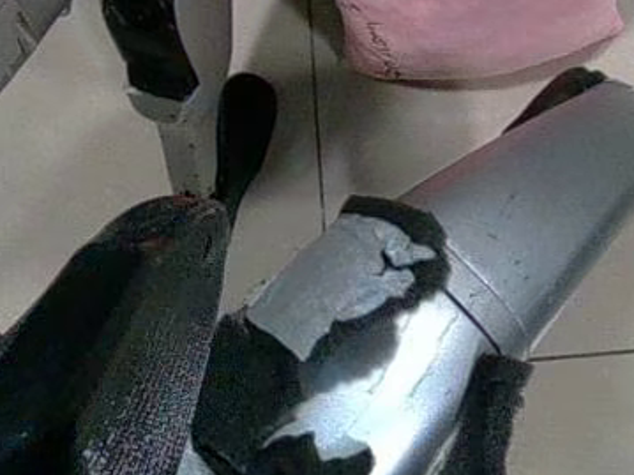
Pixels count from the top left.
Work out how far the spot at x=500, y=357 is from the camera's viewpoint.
Roughly 21.1 centimetres.

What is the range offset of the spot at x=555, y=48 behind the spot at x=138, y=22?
9.7 centimetres more distance.

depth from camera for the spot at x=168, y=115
Roughly 57.9 centimetres from the viewpoint.

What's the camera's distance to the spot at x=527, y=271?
Approximately 22.6 centimetres.

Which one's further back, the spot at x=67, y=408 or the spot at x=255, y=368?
That would be the spot at x=255, y=368.

